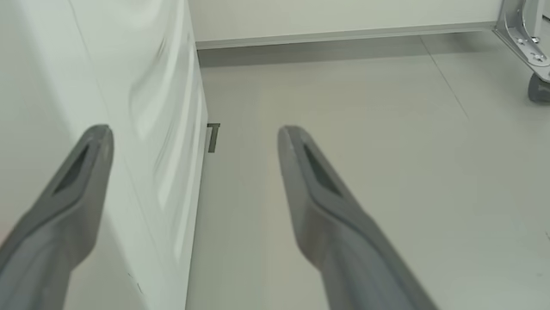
The distance between the camera and the castor leg at <536, 58> comes out to 71.7 cm.
From the viewpoint of this photo, point <253, 64> is 85.0 cm away.
From the lens, point <272, 299> is about 49.2 cm away.
